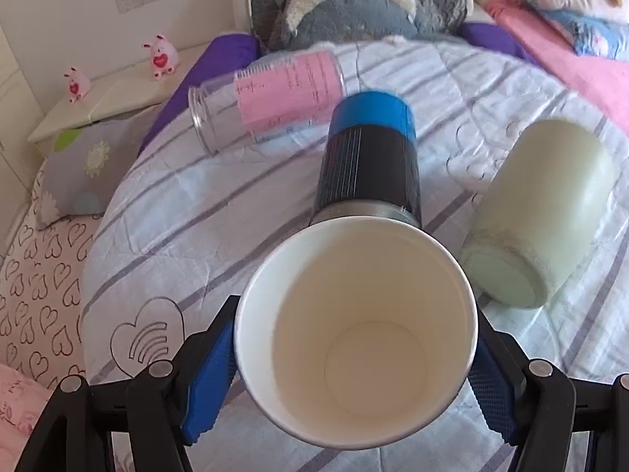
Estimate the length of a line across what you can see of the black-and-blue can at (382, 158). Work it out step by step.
Actual size ≈ 5.8 cm
Endpoints: (324, 155), (417, 160)
Apparent size = √((417 − 324)² + (160 − 155)²) = 93 px
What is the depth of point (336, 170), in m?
0.190
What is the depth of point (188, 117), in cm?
34.4
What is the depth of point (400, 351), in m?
0.122
